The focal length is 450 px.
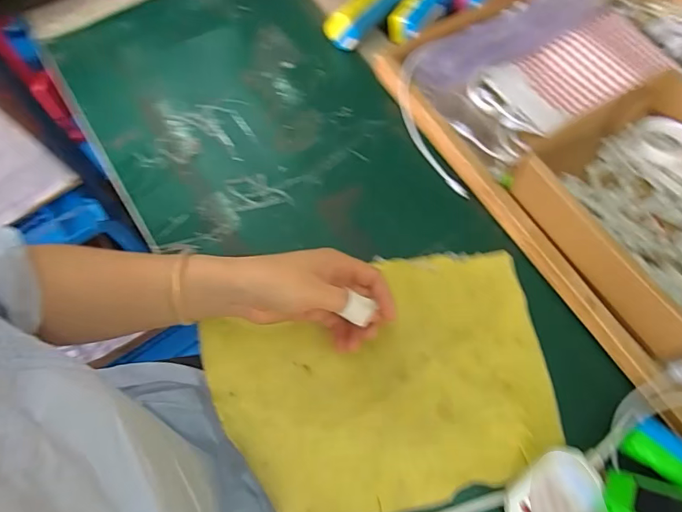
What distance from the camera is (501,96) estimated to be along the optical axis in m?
0.474

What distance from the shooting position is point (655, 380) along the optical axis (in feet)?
1.133

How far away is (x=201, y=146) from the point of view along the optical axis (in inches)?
19.46

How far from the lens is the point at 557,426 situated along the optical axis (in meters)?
0.353

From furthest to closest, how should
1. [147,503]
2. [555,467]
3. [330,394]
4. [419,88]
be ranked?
1. [419,88]
2. [330,394]
3. [555,467]
4. [147,503]

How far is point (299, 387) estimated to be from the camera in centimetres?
38.8

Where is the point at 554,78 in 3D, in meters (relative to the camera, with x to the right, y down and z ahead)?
(0.236, -0.193, 0.483)

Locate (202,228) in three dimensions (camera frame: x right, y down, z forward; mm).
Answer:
(-132, -25, 458)

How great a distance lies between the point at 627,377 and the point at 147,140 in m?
0.518

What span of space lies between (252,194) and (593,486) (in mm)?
396

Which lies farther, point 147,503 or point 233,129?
point 233,129

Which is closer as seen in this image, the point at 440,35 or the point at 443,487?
the point at 443,487

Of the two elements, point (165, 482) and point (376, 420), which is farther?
point (376, 420)

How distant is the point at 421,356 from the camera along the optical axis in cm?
38.6

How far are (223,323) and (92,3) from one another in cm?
43.9

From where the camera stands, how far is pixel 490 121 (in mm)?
477

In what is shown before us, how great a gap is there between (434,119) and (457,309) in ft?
0.663

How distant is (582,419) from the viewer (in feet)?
1.256

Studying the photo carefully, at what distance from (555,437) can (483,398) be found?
65 mm

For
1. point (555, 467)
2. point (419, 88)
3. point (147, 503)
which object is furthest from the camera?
point (419, 88)

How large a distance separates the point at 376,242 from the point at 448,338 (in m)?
0.117

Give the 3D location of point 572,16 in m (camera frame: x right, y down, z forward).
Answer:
(0.266, -0.272, 0.505)

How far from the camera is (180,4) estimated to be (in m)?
0.582
